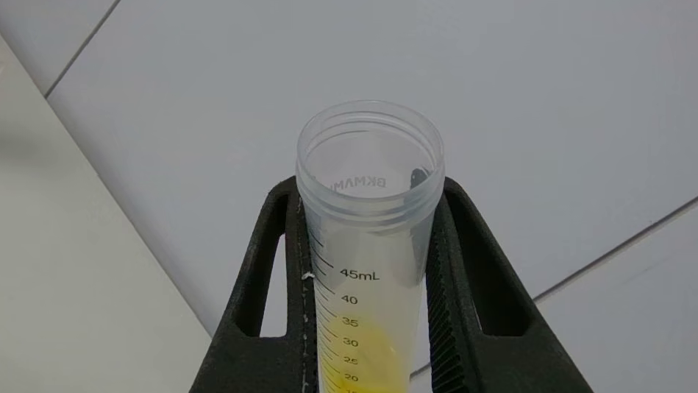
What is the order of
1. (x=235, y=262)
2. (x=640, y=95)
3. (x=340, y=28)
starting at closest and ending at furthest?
(x=640, y=95) → (x=340, y=28) → (x=235, y=262)

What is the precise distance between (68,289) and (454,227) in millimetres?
309

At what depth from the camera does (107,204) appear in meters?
0.40

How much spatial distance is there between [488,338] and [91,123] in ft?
1.47

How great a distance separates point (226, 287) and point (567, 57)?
0.31 meters

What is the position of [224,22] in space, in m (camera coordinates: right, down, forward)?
(-0.100, -0.139, 0.382)

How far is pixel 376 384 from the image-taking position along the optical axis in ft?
0.45

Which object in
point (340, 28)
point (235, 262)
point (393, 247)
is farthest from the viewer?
point (235, 262)

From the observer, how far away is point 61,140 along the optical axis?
0.41m

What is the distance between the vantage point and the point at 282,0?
36.6cm

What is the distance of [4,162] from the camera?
0.35 m

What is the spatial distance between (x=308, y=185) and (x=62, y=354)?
266mm

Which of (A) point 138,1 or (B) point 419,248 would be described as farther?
(A) point 138,1

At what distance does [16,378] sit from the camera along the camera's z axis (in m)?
0.26

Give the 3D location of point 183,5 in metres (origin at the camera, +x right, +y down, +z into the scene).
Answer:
(-0.136, -0.157, 0.391)

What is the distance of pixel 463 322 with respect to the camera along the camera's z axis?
0.08 meters

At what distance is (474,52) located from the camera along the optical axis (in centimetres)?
32.9

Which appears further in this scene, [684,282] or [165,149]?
[165,149]

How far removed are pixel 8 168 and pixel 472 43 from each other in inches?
13.76

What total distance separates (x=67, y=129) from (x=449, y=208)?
441 millimetres

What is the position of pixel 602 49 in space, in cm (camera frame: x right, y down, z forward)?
(15.7, -9.1, 30.7)

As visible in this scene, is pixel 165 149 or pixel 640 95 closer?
pixel 640 95

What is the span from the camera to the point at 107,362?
0.31 m
